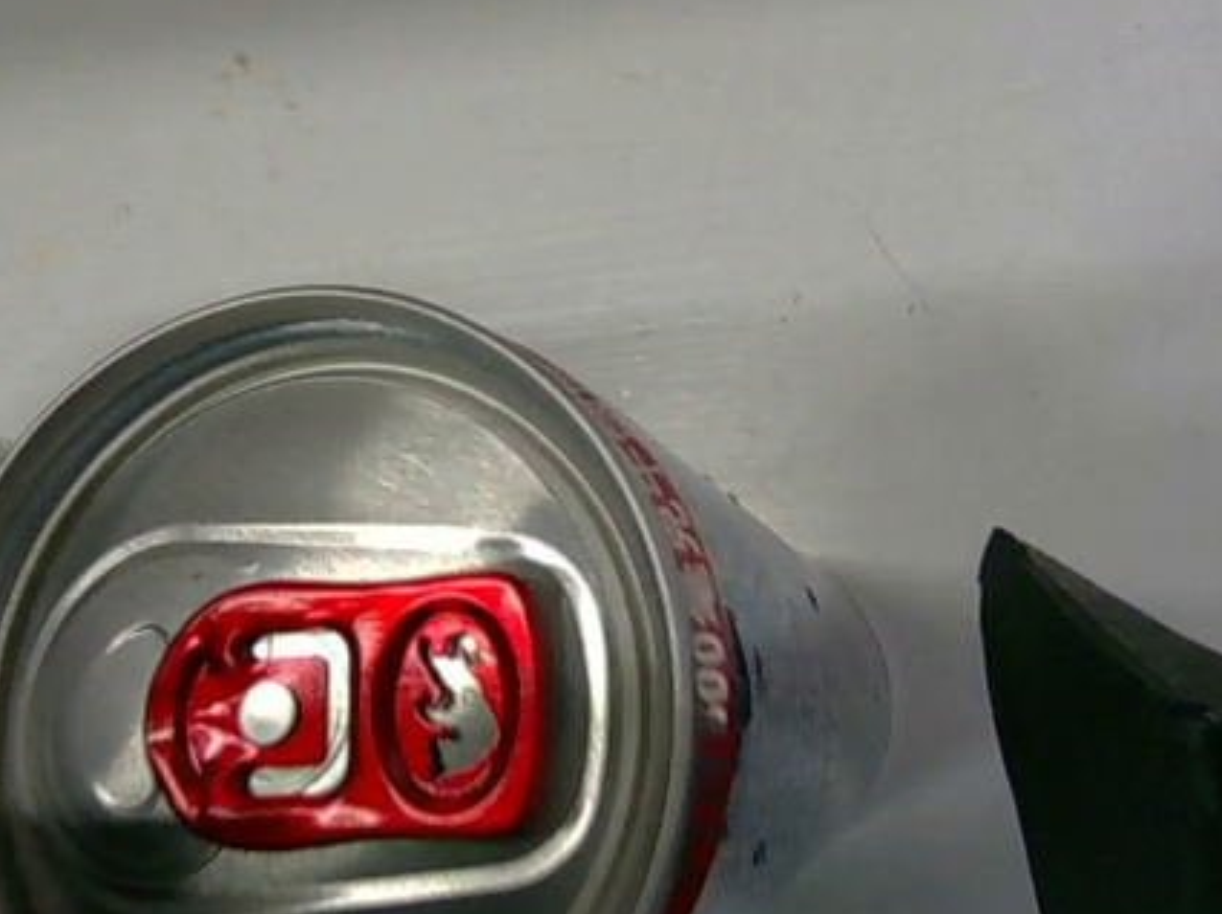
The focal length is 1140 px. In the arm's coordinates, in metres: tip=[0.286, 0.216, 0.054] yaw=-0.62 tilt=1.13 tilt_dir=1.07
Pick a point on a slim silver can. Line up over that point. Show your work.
Slim silver can: at (309, 696)
Where the gripper would land: (664, 571)
Gap right in the image ≈ 0.000 m
Gap up in the image ≈ -0.017 m
Image right, in the arm's axes = (cos(yaw), sin(yaw)) = (cos(-0.62), sin(-0.62)) = (0.814, -0.581)
Image up, in the arm's axes = (-sin(yaw), cos(yaw)) = (0.581, 0.814)
Move = gap right · image right + gap up · image up = 0.000 · (0.814, -0.581) + (-0.017) · (0.581, 0.814) = (-0.010, -0.014) m
New position = tip + move = (0.286, 0.216) + (-0.010, -0.014) = (0.276, 0.202) m
Distance to move = √((-0.010)² + (-0.014)²) = 0.017 m
Lined up to begin with (within 0.02 m)? 0.017 < 0.02, so yes
